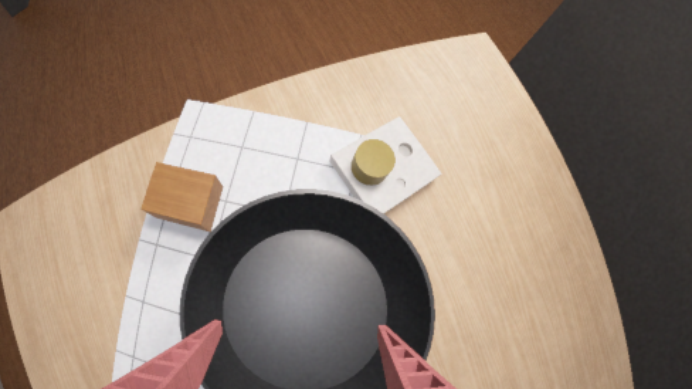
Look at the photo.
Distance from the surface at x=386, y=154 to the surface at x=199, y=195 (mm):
152
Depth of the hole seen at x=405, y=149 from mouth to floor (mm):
7
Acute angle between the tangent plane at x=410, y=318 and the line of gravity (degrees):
12
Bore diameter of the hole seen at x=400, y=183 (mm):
10
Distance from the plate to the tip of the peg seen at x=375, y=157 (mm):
22
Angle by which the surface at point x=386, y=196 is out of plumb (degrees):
90
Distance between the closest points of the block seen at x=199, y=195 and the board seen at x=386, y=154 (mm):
97
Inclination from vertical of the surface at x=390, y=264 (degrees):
17
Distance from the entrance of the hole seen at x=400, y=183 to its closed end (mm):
3
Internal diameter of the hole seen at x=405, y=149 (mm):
14
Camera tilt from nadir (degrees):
18
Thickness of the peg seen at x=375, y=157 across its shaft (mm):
33
